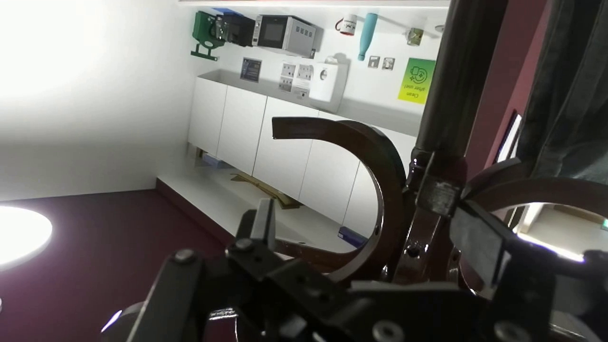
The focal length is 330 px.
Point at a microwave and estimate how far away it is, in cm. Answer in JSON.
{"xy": [283, 33], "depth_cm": 250.5}
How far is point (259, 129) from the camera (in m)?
2.855
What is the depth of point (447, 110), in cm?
25.1
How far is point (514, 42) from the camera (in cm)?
134.8
